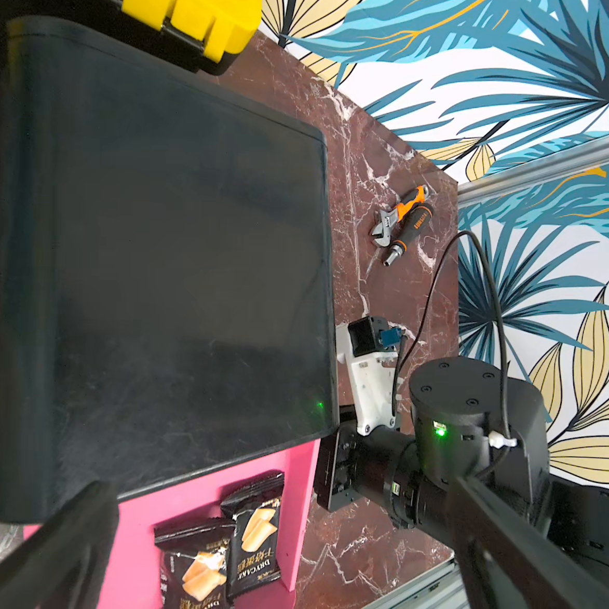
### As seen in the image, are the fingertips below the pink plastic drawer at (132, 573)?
No.

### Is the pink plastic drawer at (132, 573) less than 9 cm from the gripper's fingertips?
No.

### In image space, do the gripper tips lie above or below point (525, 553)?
Above.

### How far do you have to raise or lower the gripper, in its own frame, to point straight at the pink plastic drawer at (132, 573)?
Down 15.6 cm.

